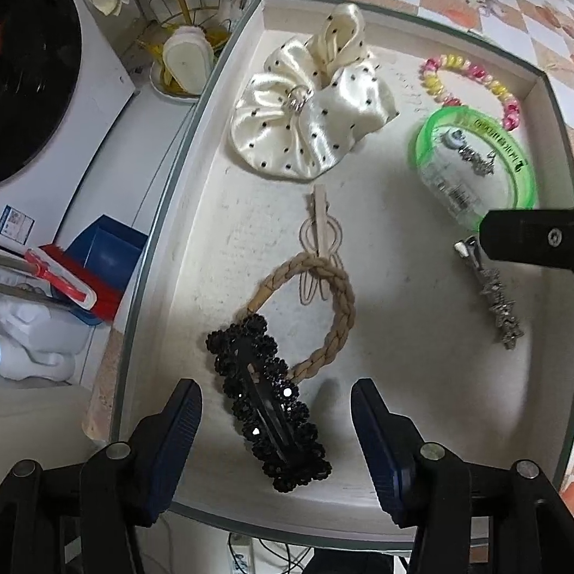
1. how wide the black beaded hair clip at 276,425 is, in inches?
1.1 inches
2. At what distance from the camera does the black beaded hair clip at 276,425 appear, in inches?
5.3 inches
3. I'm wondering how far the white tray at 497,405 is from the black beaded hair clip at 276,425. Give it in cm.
11.4 centimeters
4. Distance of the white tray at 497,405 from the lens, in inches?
5.5 inches
